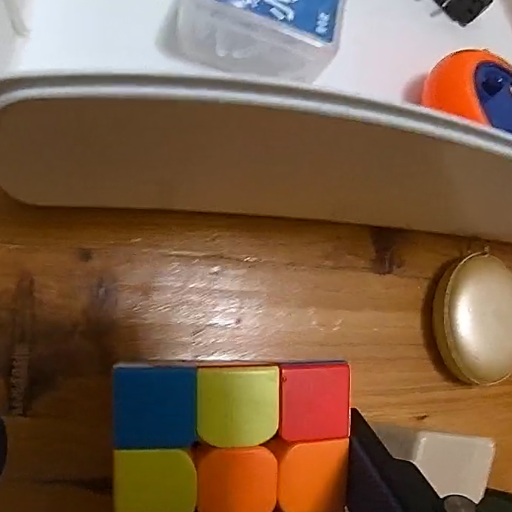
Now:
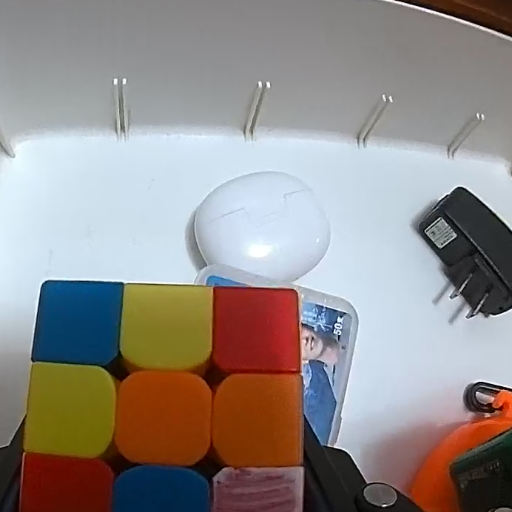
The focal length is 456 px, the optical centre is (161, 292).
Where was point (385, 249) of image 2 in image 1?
out of view
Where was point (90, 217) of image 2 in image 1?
out of view
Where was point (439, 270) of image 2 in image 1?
out of view
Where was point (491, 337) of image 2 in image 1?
[469, 41]
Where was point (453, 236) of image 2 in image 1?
out of view
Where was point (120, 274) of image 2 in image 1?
out of view
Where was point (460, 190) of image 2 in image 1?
out of view
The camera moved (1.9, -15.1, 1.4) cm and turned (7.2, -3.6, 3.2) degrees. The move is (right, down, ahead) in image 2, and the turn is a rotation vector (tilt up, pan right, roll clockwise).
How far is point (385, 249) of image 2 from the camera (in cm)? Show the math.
In image 1: out of view, so can't triangulate
Estimated depth ≈ 18.8 cm
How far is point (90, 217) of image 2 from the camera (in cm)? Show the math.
In image 1: out of view, so can't triangulate
Estimated depth ≈ 18.7 cm
